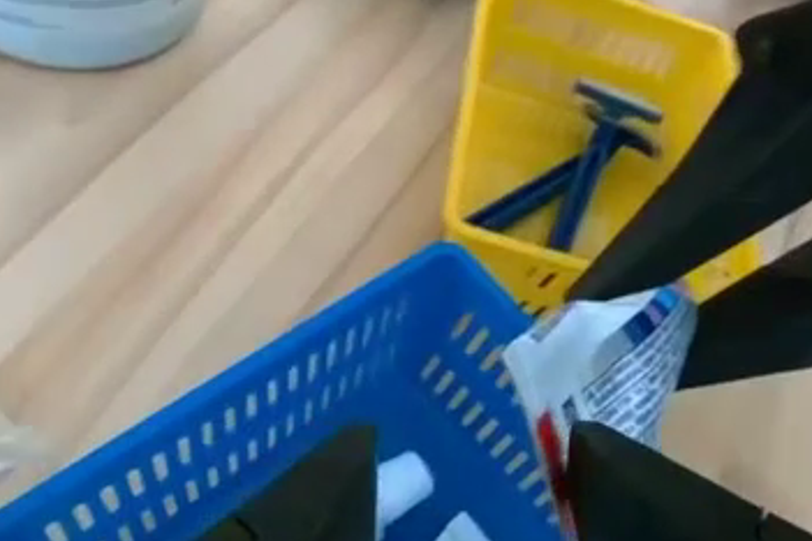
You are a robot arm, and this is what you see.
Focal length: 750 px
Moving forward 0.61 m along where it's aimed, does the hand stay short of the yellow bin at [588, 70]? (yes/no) no
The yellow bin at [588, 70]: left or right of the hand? Right, I think.
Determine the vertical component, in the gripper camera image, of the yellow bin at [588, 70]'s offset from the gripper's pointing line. I'd say 0.051 m up.
